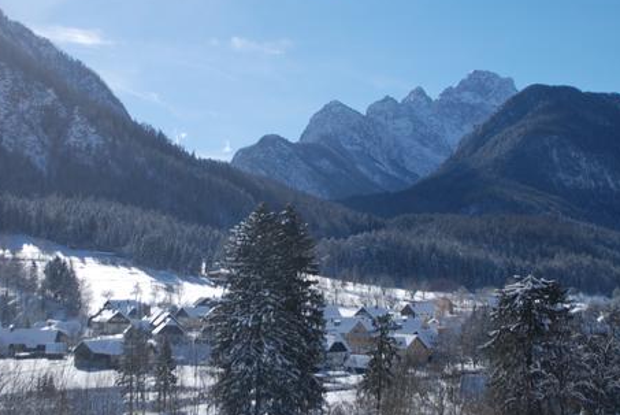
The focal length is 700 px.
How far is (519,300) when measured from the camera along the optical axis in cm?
3413

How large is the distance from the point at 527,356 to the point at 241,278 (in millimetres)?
14046

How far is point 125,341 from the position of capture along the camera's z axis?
71.8 m

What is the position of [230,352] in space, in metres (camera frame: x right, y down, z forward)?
(-3.63, 6.57, 32.92)

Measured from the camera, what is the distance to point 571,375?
114 ft

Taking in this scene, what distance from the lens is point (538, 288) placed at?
3430cm

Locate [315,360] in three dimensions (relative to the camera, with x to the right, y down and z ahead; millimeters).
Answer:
(271, 7098, 33695)

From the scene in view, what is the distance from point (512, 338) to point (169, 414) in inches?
943

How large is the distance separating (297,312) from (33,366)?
50784 millimetres

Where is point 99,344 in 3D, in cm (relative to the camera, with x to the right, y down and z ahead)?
(-2375, 1524, 8086)

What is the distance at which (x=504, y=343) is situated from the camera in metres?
34.5

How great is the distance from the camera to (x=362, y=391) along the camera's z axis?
42985mm

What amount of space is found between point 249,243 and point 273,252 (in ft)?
3.93

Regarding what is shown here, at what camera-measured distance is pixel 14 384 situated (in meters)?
58.7

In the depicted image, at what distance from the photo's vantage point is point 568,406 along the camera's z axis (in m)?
35.3

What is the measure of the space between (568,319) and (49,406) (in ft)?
116

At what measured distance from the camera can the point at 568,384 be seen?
34.3 metres
